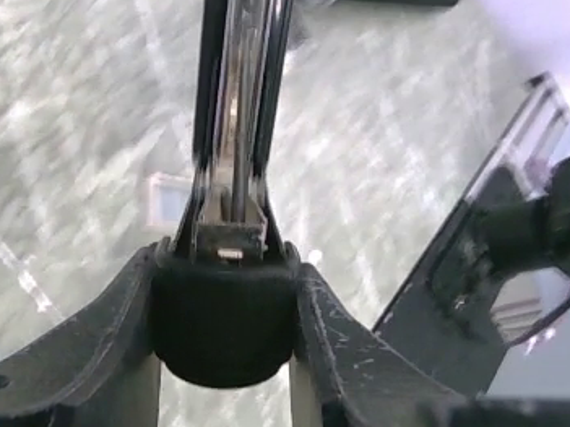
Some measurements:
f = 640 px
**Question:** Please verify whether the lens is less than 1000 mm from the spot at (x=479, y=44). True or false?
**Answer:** True.

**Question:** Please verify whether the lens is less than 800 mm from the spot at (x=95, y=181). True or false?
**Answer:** True.

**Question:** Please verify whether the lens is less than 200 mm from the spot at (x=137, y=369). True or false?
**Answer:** True.

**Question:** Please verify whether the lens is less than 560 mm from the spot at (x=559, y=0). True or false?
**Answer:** False.

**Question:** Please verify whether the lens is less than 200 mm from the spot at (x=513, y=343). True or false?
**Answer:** False.

